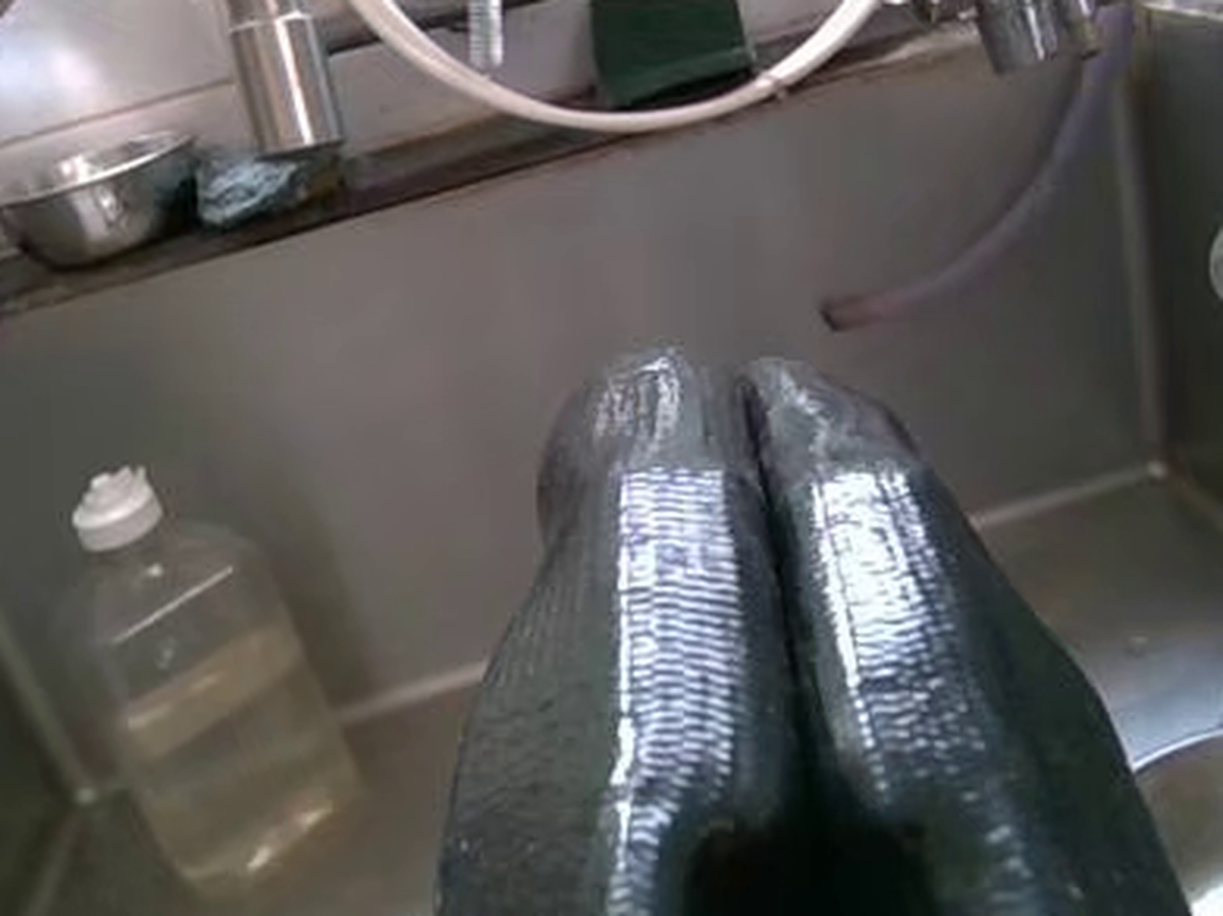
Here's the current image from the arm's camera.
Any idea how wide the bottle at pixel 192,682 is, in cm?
I'd estimate 8 centimetres.

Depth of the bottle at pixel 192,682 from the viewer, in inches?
It's roughly 19 inches from the lens.

